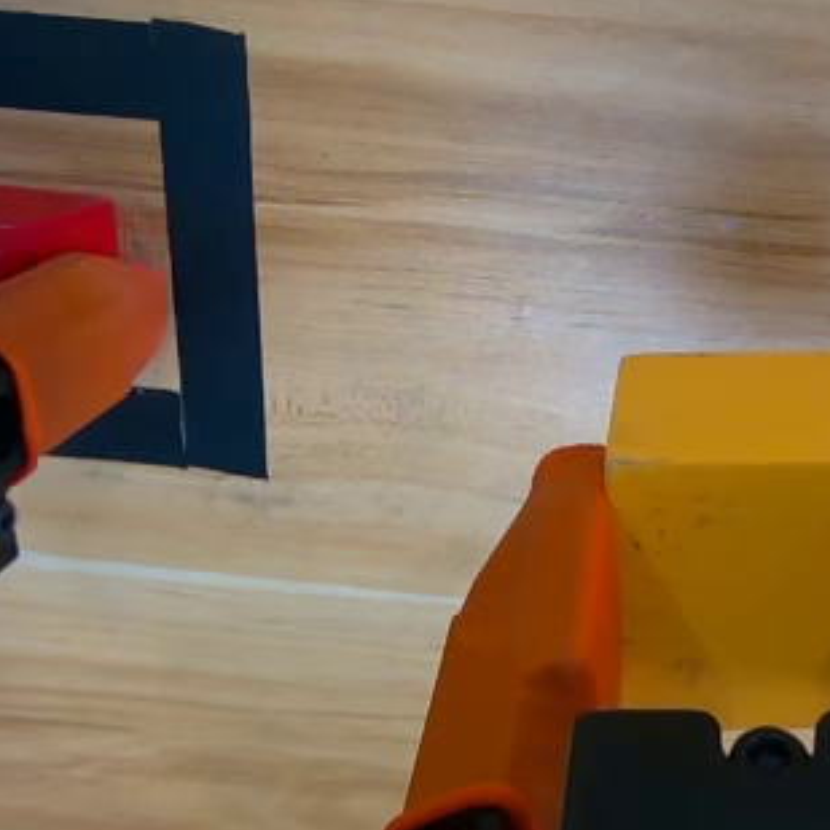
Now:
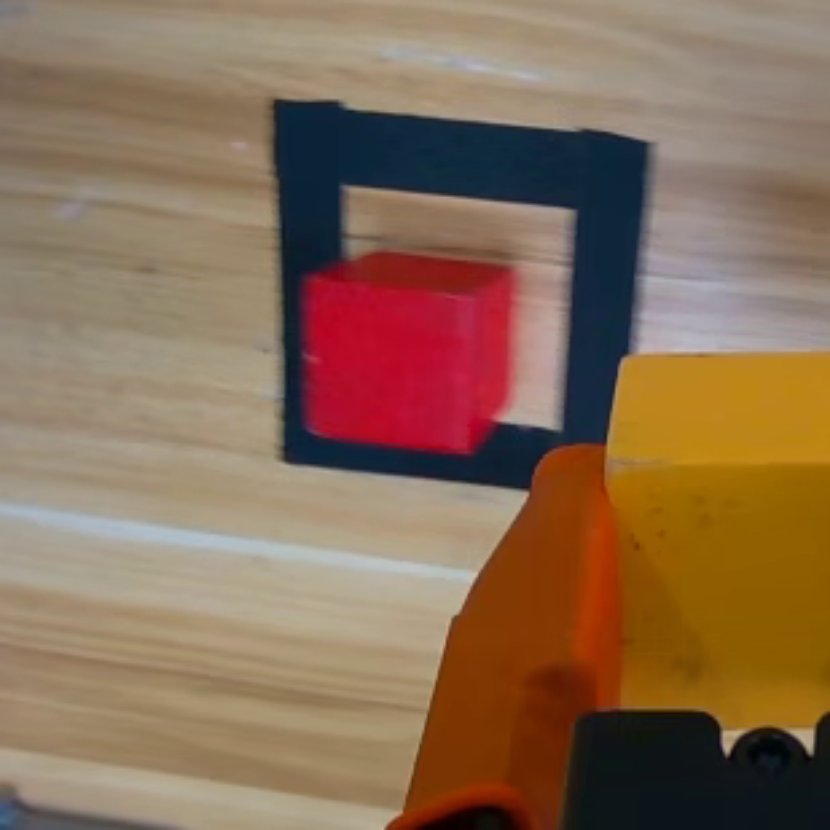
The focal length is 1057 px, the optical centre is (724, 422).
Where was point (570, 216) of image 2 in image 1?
[158, 129]
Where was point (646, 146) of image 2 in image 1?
[237, 39]
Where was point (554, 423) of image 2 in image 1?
[176, 383]
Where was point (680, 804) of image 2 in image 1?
on the gripper
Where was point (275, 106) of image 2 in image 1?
out of view
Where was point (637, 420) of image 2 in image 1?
moved
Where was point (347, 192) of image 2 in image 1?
out of view
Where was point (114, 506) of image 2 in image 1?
out of view
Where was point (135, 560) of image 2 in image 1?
out of view
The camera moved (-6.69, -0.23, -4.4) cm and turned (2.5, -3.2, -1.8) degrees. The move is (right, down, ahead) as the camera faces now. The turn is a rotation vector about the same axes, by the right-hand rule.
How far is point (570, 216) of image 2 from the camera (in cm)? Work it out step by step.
In image 1: (158, 129)
Lens distortion: small
Corrected for the turn = (158, 129) rotated by (-2.5, 3.2, 1.8) degrees = (246, 169)
Shift in x = 246 - 570 = -324 px
Pixels from centre = 246 - 724 = -478 px
Depth = (focal length × move right - pixels from centre × move ahead) / shift = (1057 × (-6.69) - (-478) × (-4.4)) / (-324) = (-7071.33 - 2103.2) / (-324) = -9174.53 / (-324) = 28.3 cm
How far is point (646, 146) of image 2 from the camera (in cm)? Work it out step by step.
In image 1: (237, 39)
Lens distortion: small
Corrected for the turn = (237, 39) rotated by (-2.5, 3.2, 1.8) degrees = (324, 85)
Shift in x = 324 - 646 = -322 px
Pixels from centre = 324 - 724 = -400 px
Depth = (focal length × move right - pixels from centre × move ahead) / shift = (1057 × (-6.69) - (-400) × (-4.4)) / (-322) = (-7071.33 - 1760) / (-322) = -8831.33 / (-322) = 27.4 cm
